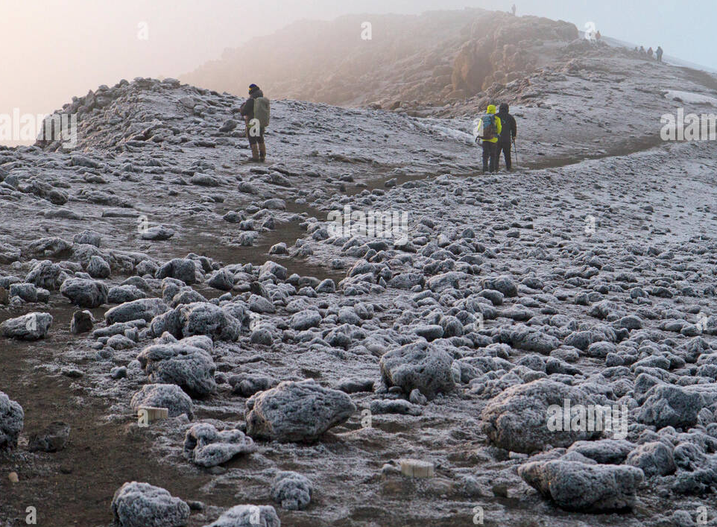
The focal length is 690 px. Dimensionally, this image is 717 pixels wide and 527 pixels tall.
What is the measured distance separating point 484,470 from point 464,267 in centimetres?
568

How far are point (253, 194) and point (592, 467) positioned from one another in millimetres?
12308

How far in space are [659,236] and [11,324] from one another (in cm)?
1264

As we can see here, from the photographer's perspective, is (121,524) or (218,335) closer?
(121,524)

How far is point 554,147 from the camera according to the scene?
2859cm

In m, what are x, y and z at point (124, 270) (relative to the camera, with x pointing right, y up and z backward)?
(-2.99, -0.09, -8.80)

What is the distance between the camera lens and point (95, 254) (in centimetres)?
878

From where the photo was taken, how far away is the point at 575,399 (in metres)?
4.54

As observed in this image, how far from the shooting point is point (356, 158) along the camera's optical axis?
2088 cm

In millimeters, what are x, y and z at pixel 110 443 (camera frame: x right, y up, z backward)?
(-1579, -1144, -4394)

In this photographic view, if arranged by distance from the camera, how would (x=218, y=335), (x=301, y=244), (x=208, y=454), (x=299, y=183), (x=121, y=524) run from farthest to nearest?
(x=299, y=183) → (x=301, y=244) → (x=218, y=335) → (x=208, y=454) → (x=121, y=524)

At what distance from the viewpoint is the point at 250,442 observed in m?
4.33

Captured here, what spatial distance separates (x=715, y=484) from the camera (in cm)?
391

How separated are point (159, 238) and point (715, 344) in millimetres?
8022

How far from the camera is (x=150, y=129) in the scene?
2039 cm

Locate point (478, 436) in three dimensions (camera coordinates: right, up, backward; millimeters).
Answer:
(819, -1183, -4687)

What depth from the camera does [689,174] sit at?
2649cm

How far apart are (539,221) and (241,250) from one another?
6.84 m

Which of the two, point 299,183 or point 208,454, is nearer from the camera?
point 208,454

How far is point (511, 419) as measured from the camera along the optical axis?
14.7 feet

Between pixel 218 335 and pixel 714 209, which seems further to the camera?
pixel 714 209

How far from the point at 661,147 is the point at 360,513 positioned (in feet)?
104

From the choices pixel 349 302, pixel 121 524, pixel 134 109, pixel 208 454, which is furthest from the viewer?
pixel 134 109
